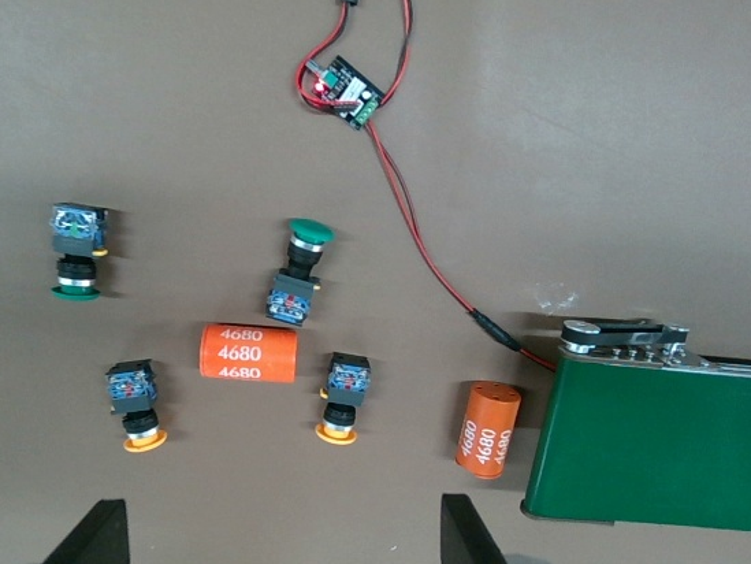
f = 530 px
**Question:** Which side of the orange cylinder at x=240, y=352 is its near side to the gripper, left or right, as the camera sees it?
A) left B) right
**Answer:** B

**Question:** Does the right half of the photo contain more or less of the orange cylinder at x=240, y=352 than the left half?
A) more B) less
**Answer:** B

